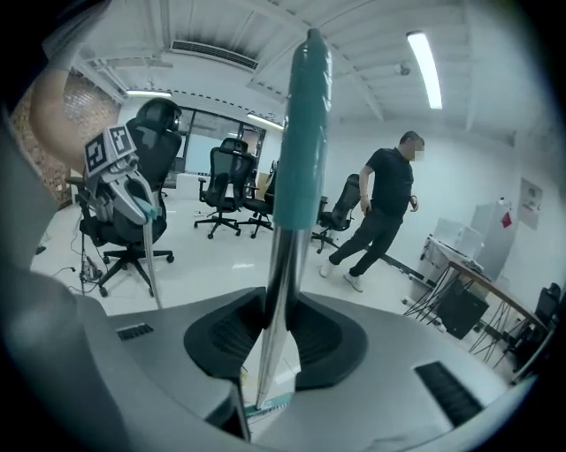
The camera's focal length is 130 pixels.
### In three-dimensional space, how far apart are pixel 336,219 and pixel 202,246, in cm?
Roughly 164.8 centimetres.

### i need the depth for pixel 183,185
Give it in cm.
Approximately 263.6 centimetres.

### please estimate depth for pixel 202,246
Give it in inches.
Roughly 50.4 inches.

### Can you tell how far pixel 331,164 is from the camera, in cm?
It's roughly 298.8 centimetres from the lens.

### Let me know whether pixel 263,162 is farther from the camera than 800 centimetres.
nope

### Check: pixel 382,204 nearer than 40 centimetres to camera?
nope

